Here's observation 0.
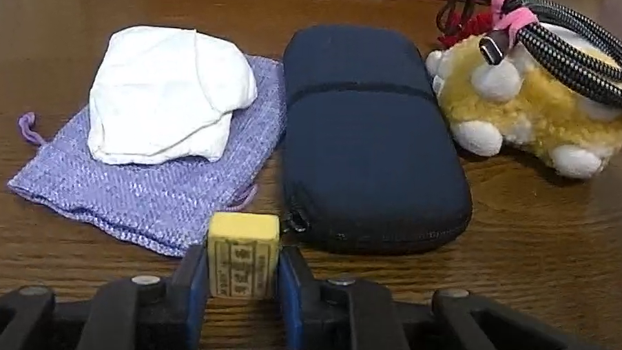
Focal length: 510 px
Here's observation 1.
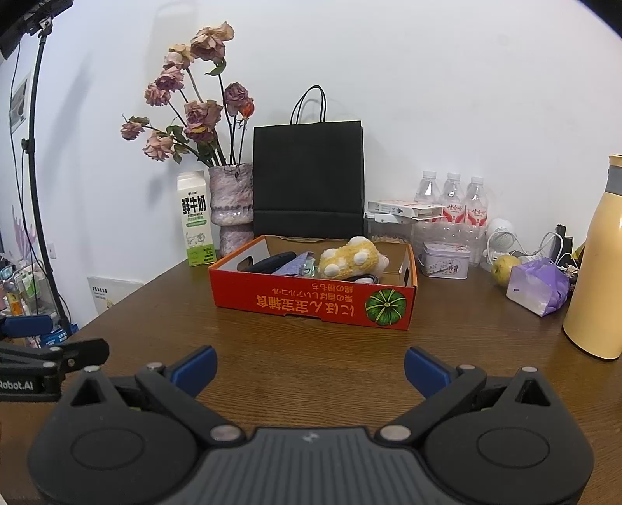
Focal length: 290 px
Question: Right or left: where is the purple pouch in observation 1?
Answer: right

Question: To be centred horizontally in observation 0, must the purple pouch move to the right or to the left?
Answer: right

